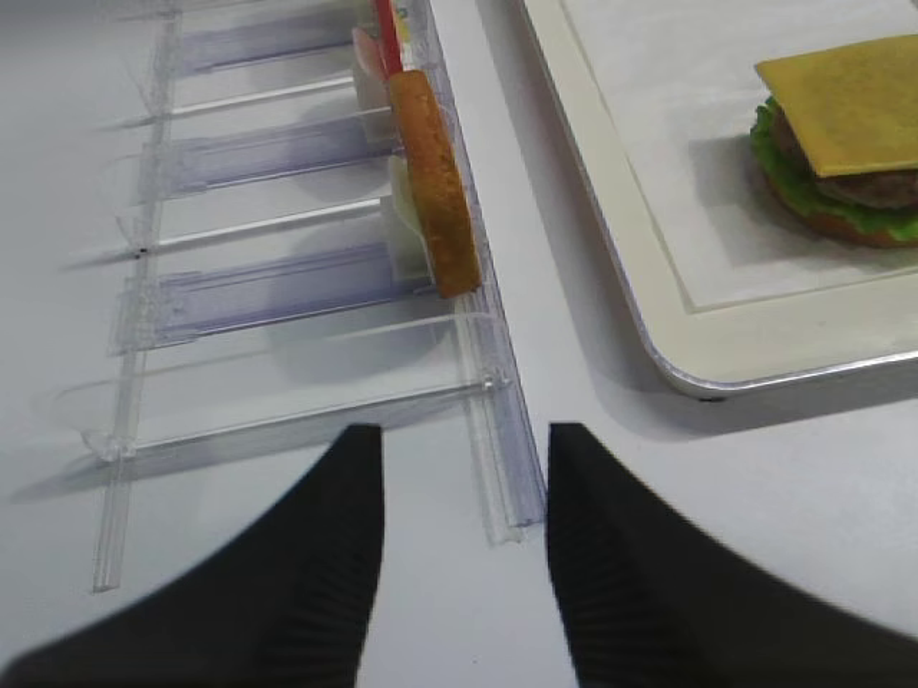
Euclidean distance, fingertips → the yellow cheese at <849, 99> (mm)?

Roughly 296 mm.

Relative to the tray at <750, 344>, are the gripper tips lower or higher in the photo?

Lower.

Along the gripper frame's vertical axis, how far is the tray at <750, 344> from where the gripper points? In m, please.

0.057 m down.

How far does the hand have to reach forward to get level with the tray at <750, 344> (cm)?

Roughly 18.0 cm.

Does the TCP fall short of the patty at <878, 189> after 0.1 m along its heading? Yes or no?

Yes.

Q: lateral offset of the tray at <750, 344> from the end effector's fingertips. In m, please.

0.128 m right.

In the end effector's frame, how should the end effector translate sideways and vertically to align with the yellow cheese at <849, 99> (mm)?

179 mm right / 42 mm up.

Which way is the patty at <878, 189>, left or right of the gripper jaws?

Right.

